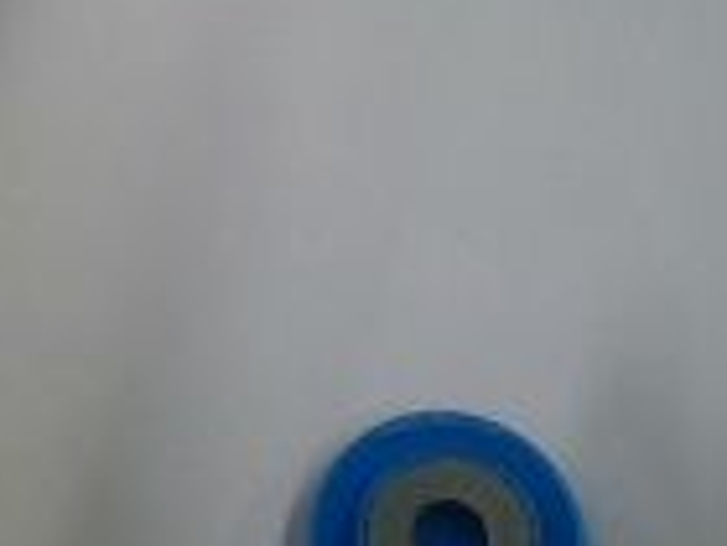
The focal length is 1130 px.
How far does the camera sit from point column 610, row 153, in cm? 15 centimeters
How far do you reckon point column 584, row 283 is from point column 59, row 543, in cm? 7 centimeters
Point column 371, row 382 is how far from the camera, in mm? 135 millimeters
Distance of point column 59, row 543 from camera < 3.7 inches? no
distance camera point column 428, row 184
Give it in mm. 148 millimeters
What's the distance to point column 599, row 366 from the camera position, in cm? 14 centimeters
